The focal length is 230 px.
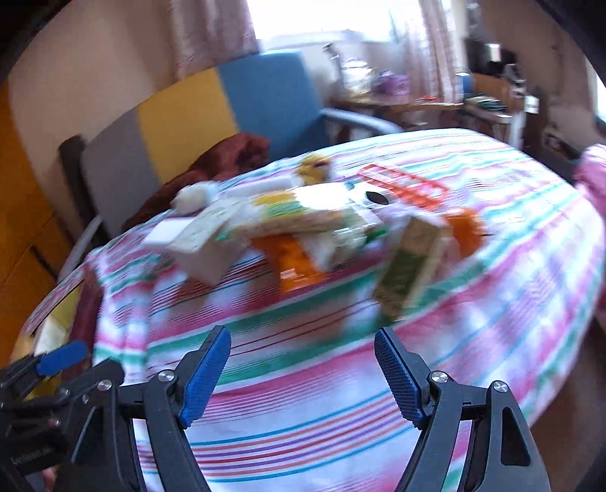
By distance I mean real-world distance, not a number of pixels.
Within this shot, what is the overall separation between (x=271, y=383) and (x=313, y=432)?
4.7cm

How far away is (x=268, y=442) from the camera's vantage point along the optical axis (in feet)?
0.39

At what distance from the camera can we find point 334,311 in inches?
7.25

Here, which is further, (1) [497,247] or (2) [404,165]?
(2) [404,165]

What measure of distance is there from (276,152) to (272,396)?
3.040ft

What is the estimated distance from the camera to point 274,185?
28.8cm

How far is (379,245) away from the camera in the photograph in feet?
0.74

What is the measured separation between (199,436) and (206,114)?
987 millimetres

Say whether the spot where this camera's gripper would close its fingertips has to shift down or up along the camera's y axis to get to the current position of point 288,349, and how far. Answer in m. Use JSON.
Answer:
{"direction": "down", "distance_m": 0.026}

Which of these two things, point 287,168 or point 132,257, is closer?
point 132,257

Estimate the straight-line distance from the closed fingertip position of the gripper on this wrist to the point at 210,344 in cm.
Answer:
5.5

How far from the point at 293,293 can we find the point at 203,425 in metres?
0.14

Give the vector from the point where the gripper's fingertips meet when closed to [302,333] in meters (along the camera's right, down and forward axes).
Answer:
(0.000, 0.016, 0.046)

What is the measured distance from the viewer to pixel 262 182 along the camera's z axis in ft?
0.95

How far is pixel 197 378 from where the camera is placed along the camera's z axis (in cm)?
7.3

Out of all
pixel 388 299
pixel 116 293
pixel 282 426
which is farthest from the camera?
pixel 116 293

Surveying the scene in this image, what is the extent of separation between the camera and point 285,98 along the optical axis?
2.544 ft

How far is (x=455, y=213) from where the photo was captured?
17.9cm

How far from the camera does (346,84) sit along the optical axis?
0.91 metres

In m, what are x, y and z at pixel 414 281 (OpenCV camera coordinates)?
(0.075, 0.011, 0.142)

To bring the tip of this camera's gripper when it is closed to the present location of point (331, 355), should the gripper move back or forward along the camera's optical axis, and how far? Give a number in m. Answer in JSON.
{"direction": "forward", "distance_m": 0.028}

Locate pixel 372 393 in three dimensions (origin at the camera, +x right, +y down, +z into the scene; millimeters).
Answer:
(46, 83, 131)

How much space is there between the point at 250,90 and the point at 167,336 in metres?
0.94

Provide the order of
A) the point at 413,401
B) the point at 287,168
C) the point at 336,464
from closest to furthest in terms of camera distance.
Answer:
the point at 413,401
the point at 336,464
the point at 287,168

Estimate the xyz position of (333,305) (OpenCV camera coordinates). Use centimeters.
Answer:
(2.6, 3.2, 18.8)

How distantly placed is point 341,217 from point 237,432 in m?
0.17
